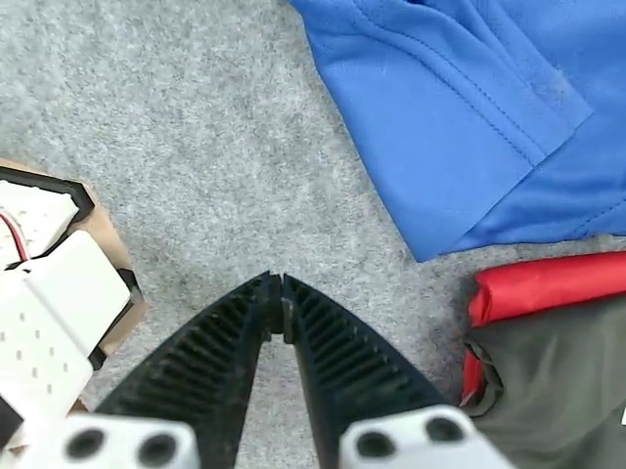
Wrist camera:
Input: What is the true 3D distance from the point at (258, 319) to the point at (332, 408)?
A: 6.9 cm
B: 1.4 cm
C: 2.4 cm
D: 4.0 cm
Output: D
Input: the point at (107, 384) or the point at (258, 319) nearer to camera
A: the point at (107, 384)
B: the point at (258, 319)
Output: B
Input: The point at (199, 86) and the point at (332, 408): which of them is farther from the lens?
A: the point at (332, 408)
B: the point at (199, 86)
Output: B
